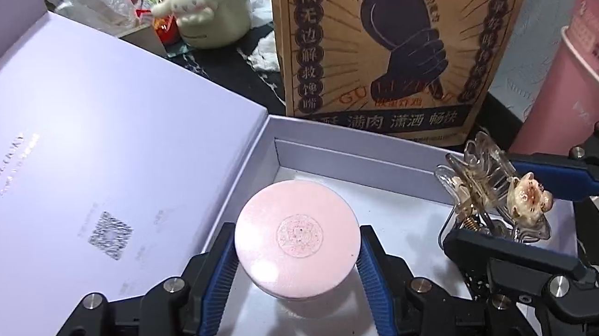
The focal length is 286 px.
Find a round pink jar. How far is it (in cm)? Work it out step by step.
Location: (298, 244)
Endpoints: (235, 239), (360, 239)
Apparent span = 360 - 235 = 125 px
Real span ≈ 4.8 cm
Distance from the camera = focal length · real span / apparent span = 286 · 4.8 / 125 = 11.0 cm
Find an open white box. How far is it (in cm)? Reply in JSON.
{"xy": [342, 163], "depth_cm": 19.1}
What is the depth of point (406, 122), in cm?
19.0
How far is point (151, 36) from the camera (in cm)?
18.7
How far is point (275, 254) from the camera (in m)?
0.100
